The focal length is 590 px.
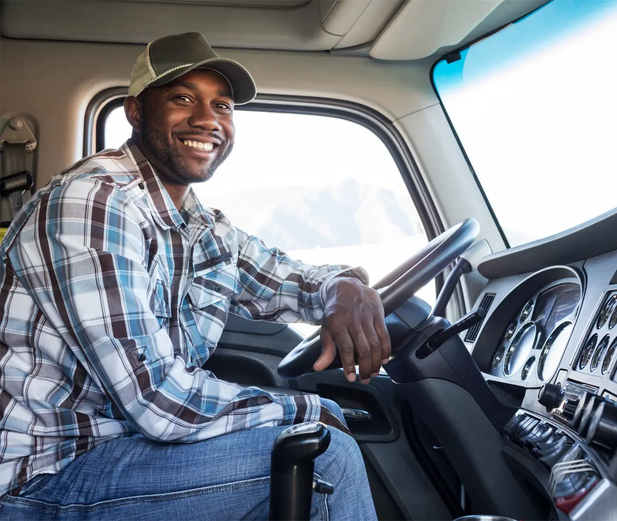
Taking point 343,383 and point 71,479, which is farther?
point 343,383

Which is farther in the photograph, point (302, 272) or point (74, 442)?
point (302, 272)

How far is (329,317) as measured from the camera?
4.09 feet

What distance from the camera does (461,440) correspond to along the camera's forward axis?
1330 mm

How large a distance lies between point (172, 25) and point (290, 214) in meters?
0.79

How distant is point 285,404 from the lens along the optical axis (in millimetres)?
1122

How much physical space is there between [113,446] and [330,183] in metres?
1.43

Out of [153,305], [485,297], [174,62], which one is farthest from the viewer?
[485,297]

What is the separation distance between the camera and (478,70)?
7.11 feet

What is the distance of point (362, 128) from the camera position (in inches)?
89.8

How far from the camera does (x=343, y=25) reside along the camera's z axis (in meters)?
1.95

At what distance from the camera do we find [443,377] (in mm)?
1366

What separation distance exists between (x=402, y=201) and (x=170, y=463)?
155cm

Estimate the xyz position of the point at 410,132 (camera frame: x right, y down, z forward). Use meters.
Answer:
(0.38, -0.48, 2.20)

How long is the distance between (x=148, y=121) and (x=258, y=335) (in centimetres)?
91

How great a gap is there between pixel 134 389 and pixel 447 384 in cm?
72

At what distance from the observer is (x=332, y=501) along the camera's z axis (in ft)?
3.14

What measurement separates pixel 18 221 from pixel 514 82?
1.67 meters

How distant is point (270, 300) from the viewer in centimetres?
160

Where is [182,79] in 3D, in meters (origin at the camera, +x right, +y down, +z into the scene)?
(-0.33, -0.47, 1.53)

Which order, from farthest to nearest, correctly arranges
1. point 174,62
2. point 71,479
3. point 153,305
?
point 174,62
point 153,305
point 71,479

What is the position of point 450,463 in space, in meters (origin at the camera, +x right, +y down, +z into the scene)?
(0.40, 0.58, 1.67)
